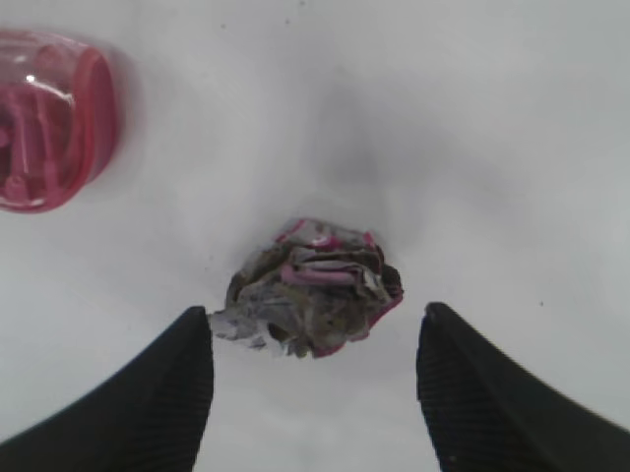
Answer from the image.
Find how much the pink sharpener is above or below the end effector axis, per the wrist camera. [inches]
Up: 1.9 inches.
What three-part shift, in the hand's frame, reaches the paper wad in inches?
Left: 0.0 inches, up: 0.2 inches and forward: 0.2 inches.
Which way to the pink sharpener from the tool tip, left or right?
Left.
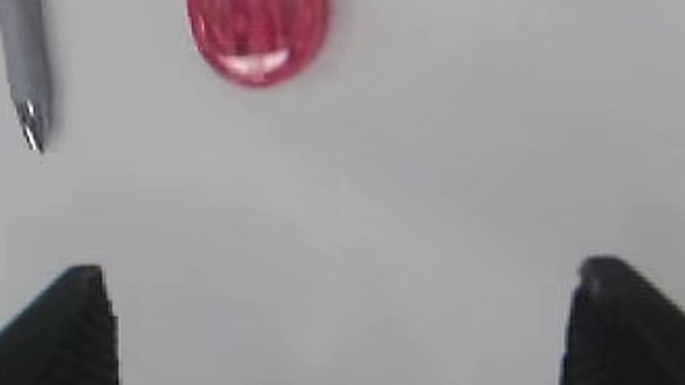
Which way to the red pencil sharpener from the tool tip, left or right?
Left.
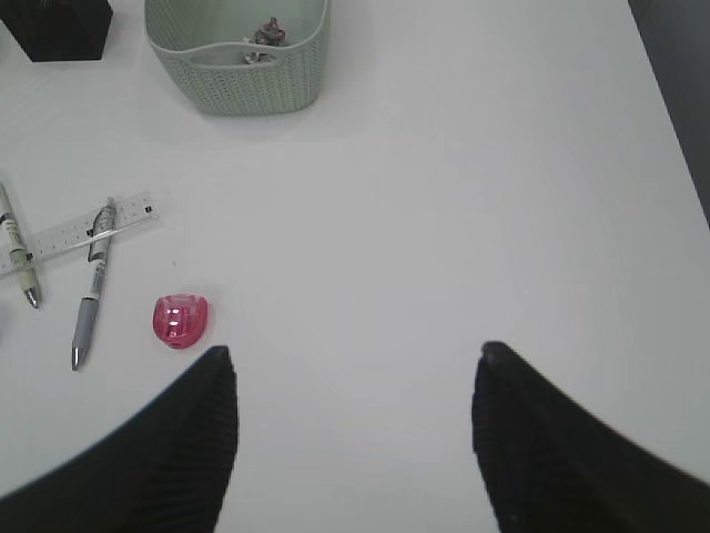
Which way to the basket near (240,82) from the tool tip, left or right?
Left.
